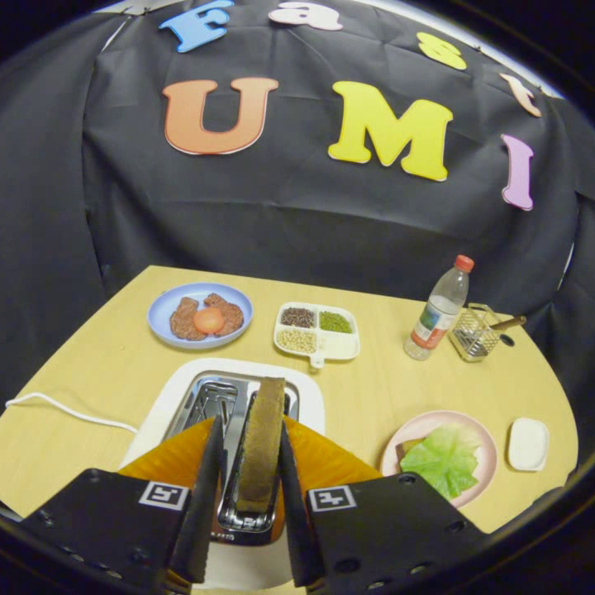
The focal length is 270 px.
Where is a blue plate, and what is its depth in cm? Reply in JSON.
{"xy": [164, 307], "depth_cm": 52.8}
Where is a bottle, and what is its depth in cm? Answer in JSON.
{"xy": [437, 312], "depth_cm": 39.6}
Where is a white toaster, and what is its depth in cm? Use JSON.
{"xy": [307, 388], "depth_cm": 19.4}
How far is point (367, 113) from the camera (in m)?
0.49
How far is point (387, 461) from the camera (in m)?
0.25
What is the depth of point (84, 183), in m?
0.63
